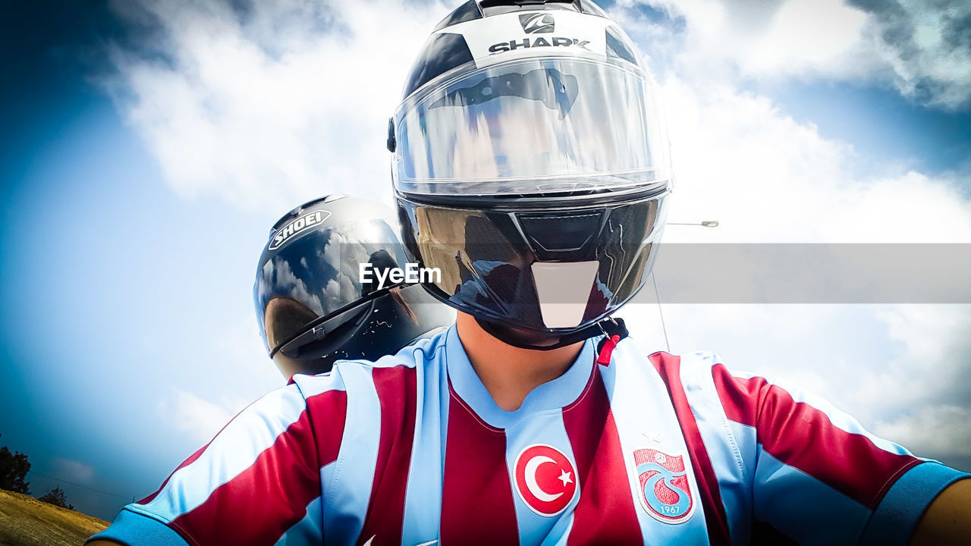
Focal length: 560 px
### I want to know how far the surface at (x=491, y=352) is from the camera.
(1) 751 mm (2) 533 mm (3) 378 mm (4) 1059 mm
2

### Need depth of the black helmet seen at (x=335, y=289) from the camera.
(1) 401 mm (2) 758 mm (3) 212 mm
2

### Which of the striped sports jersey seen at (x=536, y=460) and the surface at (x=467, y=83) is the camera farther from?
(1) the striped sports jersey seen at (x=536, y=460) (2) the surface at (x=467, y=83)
2

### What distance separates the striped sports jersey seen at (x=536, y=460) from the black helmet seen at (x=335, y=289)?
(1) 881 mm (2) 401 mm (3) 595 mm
2

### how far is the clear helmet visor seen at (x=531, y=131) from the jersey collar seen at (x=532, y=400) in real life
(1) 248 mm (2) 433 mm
1

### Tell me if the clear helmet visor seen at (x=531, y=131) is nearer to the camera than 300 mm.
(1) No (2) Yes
1

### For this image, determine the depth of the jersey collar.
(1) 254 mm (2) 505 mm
2

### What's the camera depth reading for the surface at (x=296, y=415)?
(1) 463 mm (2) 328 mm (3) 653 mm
1

